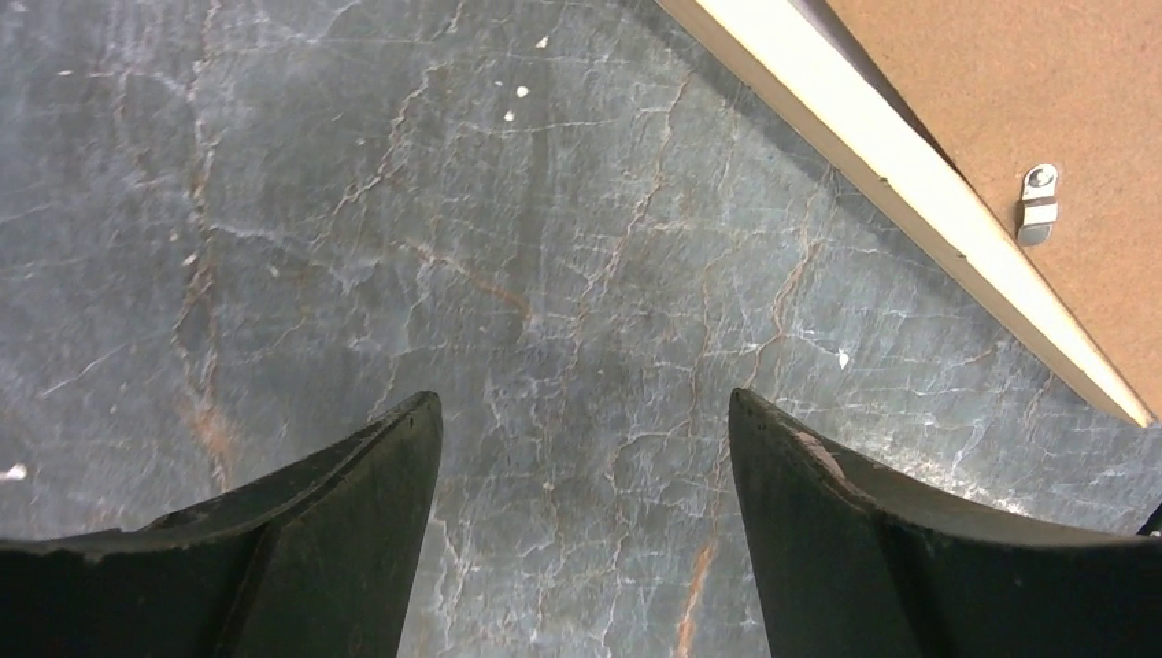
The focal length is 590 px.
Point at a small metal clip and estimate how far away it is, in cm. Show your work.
Position in the image: (1039, 192)
Edge pixels: (1035, 244), (1044, 165)
Size in the image = √((1044 - 1035)² + (244 - 165)²) = 80 px
Actual size ≈ 2.2 cm
Distance from the camera = focal length × actual size / size in the image = 590 × 2.2 / 80 = 16.2 cm
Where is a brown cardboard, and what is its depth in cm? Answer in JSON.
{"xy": [1027, 78], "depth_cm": 15.2}
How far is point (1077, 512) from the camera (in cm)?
23.0
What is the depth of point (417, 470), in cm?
12.5
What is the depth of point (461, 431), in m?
0.187
